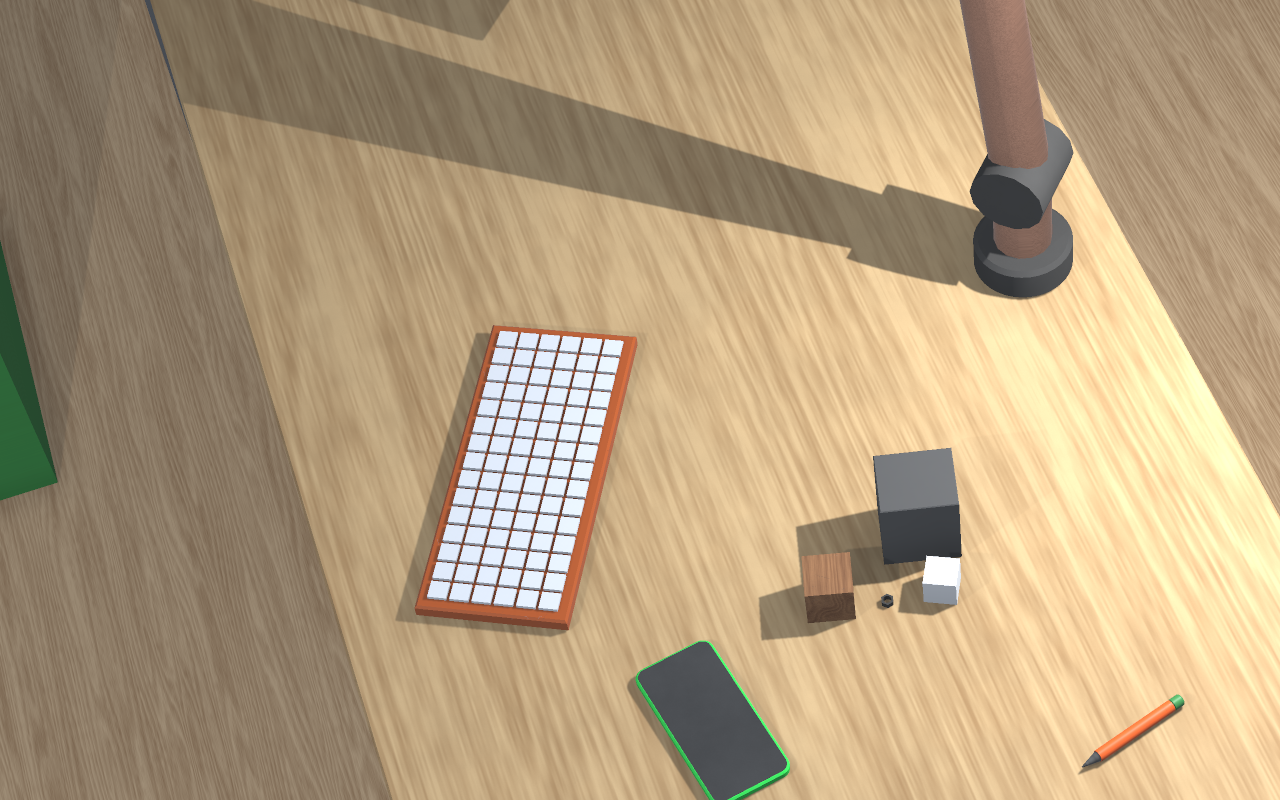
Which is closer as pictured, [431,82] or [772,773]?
[772,773]

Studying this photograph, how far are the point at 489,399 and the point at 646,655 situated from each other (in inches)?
11.67

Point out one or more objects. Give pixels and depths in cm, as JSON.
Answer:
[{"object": "keyboard", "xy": [528, 478], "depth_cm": 259.4}]

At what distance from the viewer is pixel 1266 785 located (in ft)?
7.734

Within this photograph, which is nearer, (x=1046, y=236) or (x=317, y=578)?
(x=1046, y=236)

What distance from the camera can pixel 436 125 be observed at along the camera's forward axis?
2.877 metres

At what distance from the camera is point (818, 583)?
97.21 inches

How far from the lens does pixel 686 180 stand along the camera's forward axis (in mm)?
2801

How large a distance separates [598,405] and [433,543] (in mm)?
191

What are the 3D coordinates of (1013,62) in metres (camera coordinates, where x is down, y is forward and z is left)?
(-0.273, 2.475, -0.302)

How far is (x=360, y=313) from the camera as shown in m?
2.748

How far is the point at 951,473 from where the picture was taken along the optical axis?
247.6cm

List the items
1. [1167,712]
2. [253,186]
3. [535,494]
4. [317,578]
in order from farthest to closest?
1. [317,578]
2. [253,186]
3. [535,494]
4. [1167,712]

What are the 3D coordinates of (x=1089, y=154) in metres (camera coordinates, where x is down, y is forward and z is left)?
(-0.287, 3.582, -0.526)

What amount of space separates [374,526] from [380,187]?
0.385 meters

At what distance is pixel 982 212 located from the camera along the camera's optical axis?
2.611 metres

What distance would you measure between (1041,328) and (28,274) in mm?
1474

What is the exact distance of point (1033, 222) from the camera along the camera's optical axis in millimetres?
2590
